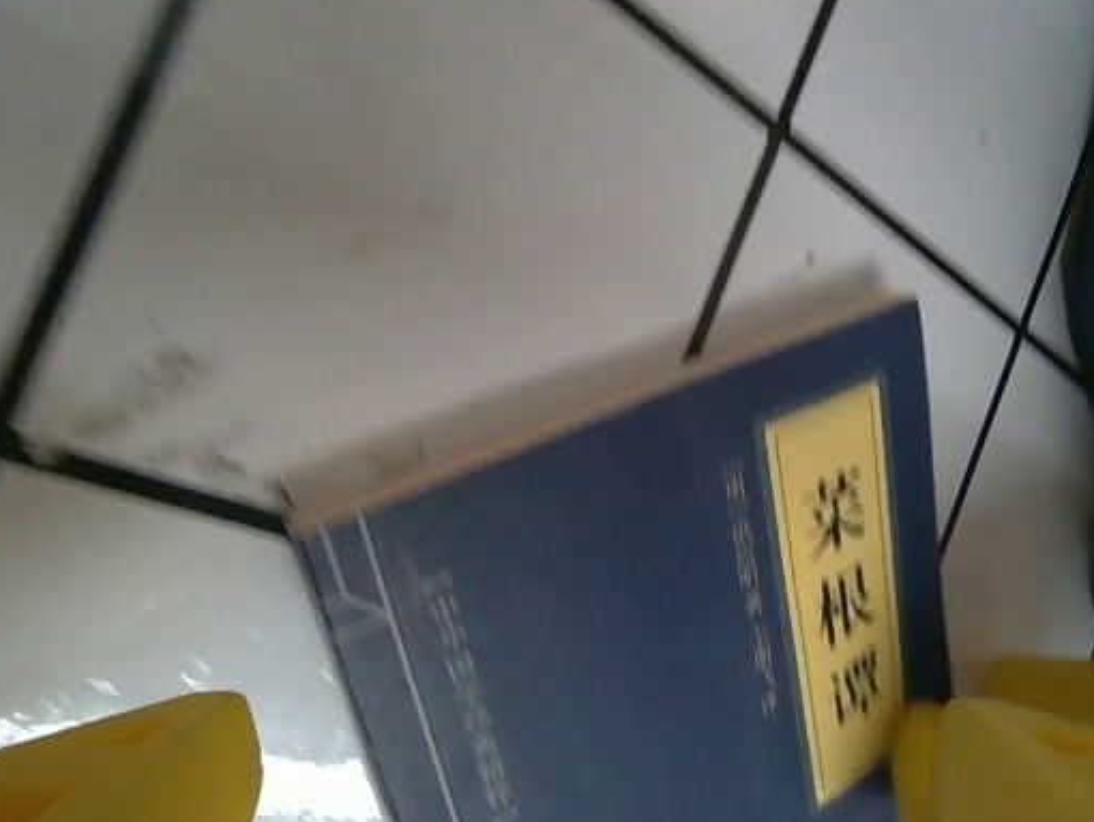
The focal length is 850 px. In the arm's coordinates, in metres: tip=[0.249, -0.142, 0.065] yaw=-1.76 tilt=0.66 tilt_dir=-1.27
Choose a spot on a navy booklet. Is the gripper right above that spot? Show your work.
Navy booklet: at (636, 629)
Spot straight below the gripper: (426, 602)
Gap right in the image ≈ 0.040 m
Gap up in the image ≈ -0.014 m
Image right, in the arm's axes = (cos(yaw), sin(yaw)) = (cos(-1.76), sin(-1.76)) = (-0.188, -0.982)
Image up, in the arm's axes = (-sin(yaw), cos(yaw)) = (0.982, -0.188)
Move = gap right × image right + gap up × image up = 0.040 × (-0.188, -0.982) + (-0.014) × (0.982, -0.188) = (-0.021, -0.037) m
New position = tip + move = (0.249, -0.142) + (-0.021, -0.037) = (0.228, -0.179) m
Length of the move = √((-0.021)² + (-0.037)²) = 0.043 m
Lined up (within 0.02 m)? 0.043 ≥ 0.02, so no
